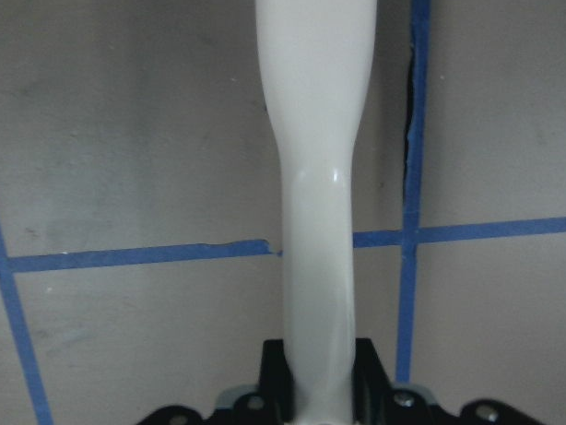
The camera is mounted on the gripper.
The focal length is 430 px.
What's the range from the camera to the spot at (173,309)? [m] about 0.260 metres
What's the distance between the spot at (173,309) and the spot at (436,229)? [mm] about 164 millimetres
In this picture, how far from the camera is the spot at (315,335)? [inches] about 5.4 inches
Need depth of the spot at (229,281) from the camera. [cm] about 25.6 centimetres
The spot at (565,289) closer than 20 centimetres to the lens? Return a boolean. false
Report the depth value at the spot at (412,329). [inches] about 10.8 inches
